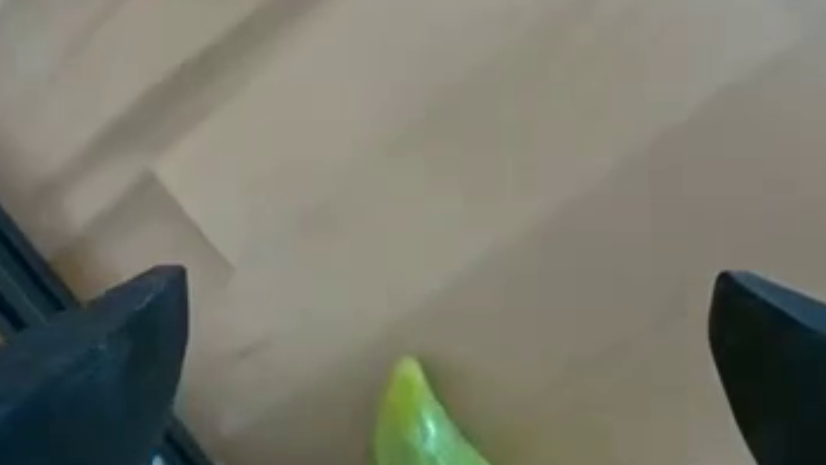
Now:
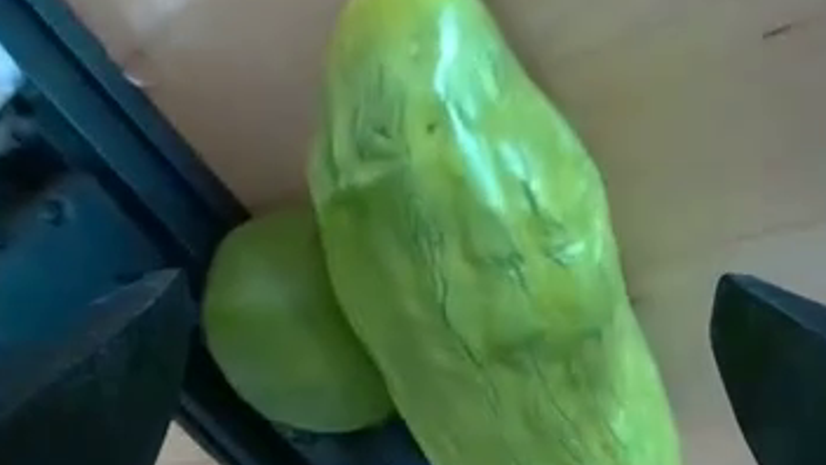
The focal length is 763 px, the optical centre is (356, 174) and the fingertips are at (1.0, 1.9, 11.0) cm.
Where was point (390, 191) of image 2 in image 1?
out of view
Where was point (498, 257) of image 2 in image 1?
out of view
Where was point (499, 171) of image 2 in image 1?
out of view
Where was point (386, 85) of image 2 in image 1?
[407, 448]
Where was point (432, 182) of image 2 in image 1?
out of view
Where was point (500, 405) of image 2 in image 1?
out of view
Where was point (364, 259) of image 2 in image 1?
out of view
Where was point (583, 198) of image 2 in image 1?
out of view
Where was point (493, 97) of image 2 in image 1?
[455, 451]
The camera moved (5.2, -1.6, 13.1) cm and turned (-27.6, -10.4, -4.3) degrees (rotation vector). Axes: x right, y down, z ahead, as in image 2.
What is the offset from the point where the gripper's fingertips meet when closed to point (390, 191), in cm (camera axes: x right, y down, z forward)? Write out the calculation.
Same point in image 1: out of view, so can't triangulate
Estimated depth ≈ 10.8 cm
Right of the camera = (x - centre x) * depth / focal length = (390 - 356) * 10.8 / 763 = 0.5 cm
Down from the camera = (y - centre y) * depth / focal length = (191 - 174) * 10.8 / 763 = 0.2 cm
Offset = (right, down, depth) - fingertips = (0.5, 0.2, 10.8) - (1.0, 1.9, 11.0) = (-0.5, -1.7, -0.2) cm
If I closed now, would that point be between the fingertips? maybe
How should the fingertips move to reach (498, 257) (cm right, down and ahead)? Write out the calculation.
Same point in image 1: out of view, so can't triangulate
Estimated depth ≈ 10.7 cm
Right of the camera = (x - centre x) * depth / focal length = (498 - 356) * 10.7 / 763 = 2.0 cm
Down from the camera = (y - centre y) * depth / focal length = (257 - 174) * 10.7 / 763 = 1.2 cm
Offset = (right, down, depth) - fingertips = (2.0, 1.2, 10.7) - (1.0, 1.9, 11.0) = (1.0, -0.7, -0.3) cm
If I closed now, would that point be between the fingertips? yes
